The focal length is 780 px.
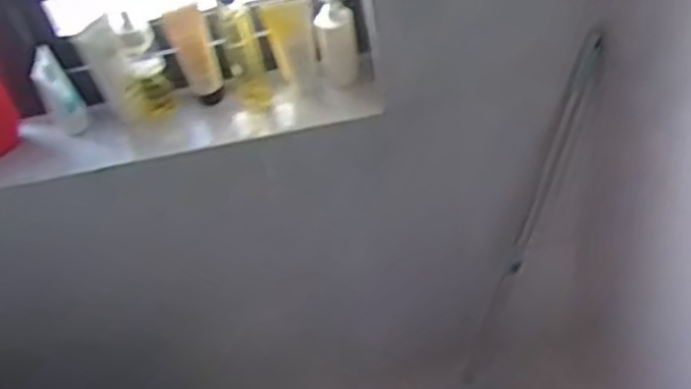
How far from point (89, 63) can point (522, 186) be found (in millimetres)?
733

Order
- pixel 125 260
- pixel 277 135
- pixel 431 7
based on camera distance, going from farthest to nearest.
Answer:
pixel 125 260, pixel 277 135, pixel 431 7

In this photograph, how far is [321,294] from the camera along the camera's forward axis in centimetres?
158.2

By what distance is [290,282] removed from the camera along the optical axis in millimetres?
1568

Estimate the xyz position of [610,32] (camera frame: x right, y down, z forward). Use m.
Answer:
(0.409, -0.250, 1.178)

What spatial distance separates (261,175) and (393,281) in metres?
0.366

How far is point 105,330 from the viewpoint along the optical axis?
5.202 feet

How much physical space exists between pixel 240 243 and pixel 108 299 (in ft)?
0.920

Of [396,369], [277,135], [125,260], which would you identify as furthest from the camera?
[396,369]

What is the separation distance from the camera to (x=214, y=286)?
5.134ft

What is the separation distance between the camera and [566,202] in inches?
55.29

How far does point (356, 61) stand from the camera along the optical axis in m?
1.244

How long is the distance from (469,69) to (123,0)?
53.7 cm

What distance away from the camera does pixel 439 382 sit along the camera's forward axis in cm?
161.1

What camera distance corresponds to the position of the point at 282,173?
1389mm

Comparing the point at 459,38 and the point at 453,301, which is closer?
the point at 459,38

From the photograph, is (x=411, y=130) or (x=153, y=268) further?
(x=153, y=268)

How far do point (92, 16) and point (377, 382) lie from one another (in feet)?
3.002

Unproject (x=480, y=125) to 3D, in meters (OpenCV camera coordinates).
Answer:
(0.235, -0.119, 1.337)

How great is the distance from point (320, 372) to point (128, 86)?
74.5 centimetres

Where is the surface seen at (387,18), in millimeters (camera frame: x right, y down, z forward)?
(65, -265, 1184)

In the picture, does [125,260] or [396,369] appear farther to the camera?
[396,369]

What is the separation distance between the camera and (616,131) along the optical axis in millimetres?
1316
